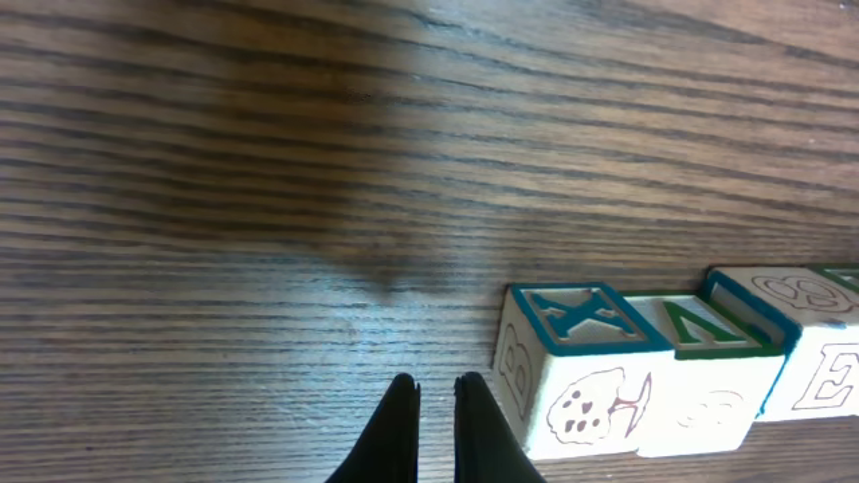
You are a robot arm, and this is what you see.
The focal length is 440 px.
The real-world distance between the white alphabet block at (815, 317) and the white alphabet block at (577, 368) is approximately 6.2 centimeters.
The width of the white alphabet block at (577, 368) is 4.1 centimeters.
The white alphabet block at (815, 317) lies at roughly 10.2 centimeters from the camera.
